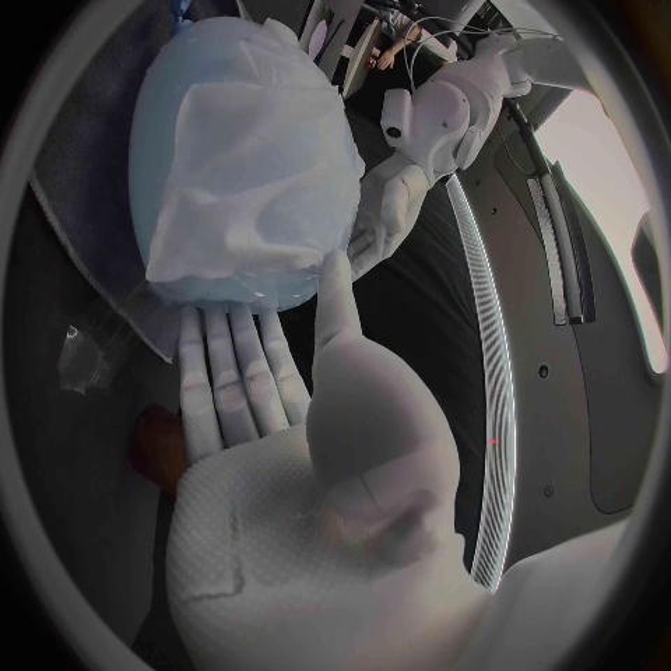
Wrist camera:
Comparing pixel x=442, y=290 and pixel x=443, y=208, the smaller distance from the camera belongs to pixel x=442, y=290.
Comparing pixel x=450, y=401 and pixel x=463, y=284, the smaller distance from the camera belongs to pixel x=450, y=401.
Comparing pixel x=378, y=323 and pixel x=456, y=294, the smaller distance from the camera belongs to pixel x=378, y=323.
